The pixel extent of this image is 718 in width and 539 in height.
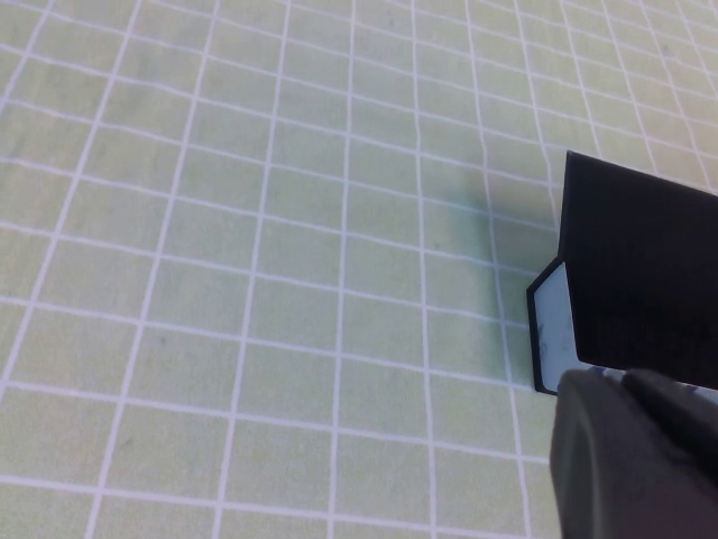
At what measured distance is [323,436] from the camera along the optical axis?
31.8cm

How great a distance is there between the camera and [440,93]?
49.1cm

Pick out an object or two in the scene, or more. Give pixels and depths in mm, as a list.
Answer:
- case (640, 282): 371 mm

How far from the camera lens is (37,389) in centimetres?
29.4

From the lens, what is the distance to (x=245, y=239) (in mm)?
369

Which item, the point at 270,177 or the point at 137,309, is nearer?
the point at 137,309

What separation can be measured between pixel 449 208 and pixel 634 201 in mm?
107

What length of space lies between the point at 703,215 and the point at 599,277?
87 mm

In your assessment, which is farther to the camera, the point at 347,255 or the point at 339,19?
the point at 339,19

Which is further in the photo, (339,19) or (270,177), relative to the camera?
(339,19)

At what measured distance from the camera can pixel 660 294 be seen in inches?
14.61

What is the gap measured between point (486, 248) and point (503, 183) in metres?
0.062

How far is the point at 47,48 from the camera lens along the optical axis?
407mm

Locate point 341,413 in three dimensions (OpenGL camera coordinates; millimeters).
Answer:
(-6, -65, -327)

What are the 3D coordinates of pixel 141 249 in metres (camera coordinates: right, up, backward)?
(-0.109, 0.015, -0.347)

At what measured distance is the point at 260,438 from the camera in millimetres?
309

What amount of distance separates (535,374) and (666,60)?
1.266ft

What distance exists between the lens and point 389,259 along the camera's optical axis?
390 mm
